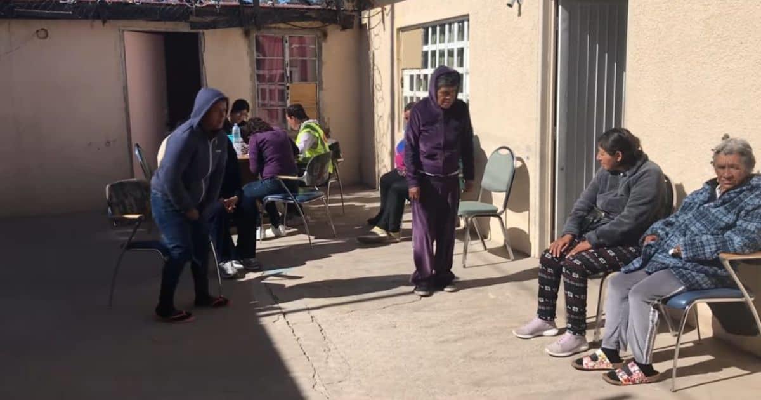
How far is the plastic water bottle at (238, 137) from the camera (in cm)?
773.8
